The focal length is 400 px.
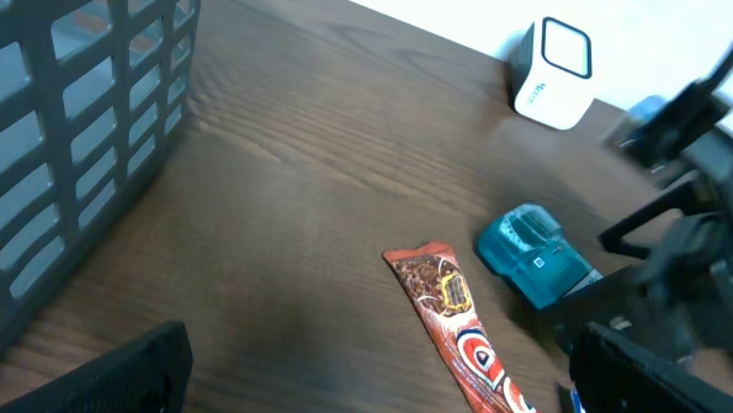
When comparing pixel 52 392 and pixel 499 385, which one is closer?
pixel 52 392

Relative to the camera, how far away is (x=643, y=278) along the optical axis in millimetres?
186

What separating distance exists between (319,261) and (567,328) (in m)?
0.16

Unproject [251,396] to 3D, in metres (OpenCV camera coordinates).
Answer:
(-0.058, 0.096, 0.203)

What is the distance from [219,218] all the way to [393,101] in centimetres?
22.9

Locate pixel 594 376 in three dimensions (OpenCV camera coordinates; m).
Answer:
(0.050, 0.037, 0.086)

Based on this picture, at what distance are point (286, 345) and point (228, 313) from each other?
3.7 cm

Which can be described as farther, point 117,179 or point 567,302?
point 567,302

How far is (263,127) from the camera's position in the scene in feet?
1.07

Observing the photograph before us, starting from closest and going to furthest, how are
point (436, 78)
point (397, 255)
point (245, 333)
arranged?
1. point (245, 333)
2. point (397, 255)
3. point (436, 78)

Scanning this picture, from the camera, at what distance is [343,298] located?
25.4cm

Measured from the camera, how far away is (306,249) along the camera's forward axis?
26.8 cm

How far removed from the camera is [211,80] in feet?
1.13

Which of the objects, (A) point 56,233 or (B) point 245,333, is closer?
(A) point 56,233

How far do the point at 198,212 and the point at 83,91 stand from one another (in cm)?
12.1

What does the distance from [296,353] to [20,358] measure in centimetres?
12.4

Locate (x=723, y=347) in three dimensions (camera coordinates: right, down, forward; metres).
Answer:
(0.161, 0.063, 0.174)

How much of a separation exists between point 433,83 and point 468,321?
30.9 cm

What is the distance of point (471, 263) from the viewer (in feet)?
1.01

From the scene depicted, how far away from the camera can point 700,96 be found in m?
0.19

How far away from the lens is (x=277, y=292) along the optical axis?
0.24 metres

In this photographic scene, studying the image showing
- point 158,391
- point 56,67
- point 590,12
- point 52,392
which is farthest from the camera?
point 590,12

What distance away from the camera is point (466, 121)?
0.44 metres
